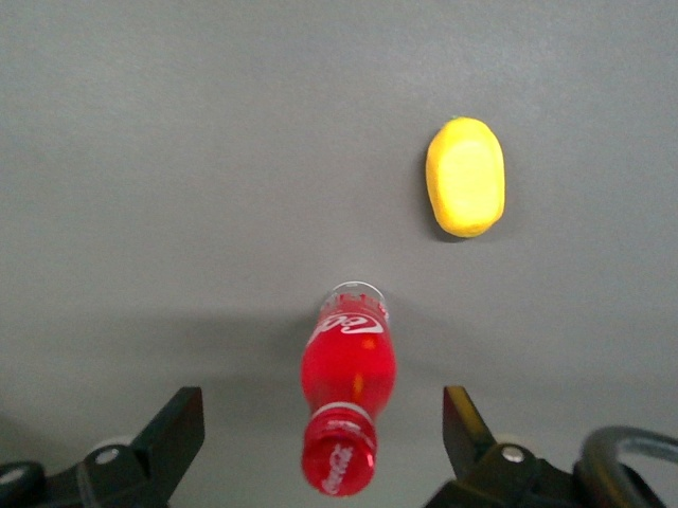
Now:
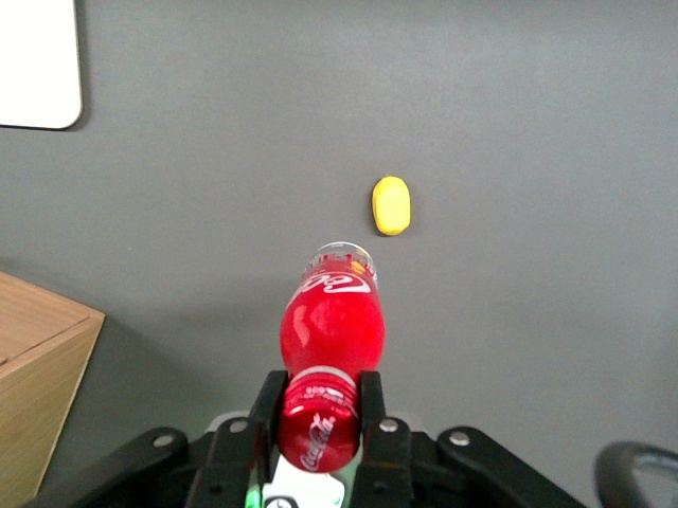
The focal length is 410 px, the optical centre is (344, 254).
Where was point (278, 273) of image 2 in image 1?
[254, 315]
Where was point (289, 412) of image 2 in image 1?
moved
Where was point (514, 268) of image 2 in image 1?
out of view
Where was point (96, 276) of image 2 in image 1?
out of view
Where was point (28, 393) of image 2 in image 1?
out of view
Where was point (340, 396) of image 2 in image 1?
moved
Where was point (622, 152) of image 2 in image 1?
out of view
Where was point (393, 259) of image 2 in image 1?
[470, 283]
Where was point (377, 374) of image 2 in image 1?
on the gripper
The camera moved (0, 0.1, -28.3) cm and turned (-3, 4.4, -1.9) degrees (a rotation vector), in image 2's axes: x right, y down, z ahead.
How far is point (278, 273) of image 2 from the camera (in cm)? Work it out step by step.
Match in image 1: (254, 315)
Lens distortion: small
Corrected for the turn = (254, 315) rotated by (3, -4.4, 1.9) degrees = (219, 291)
Shift in x = 219 - 278 = -59 px
Pixels from centre = 219 - 344 = -125 px
Depth = (focal length × move right - pixels from centre × move ahead) / shift = (410 × 0 - (-125) × (-28.3)) / (-59) = (0 - 3537.5) / (-59) = -3537.5 / (-59) = 60.0 cm
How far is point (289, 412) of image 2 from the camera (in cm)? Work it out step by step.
Match in image 1: it moved, so can't triangulate
Depth by eye ≈ 12.6 cm
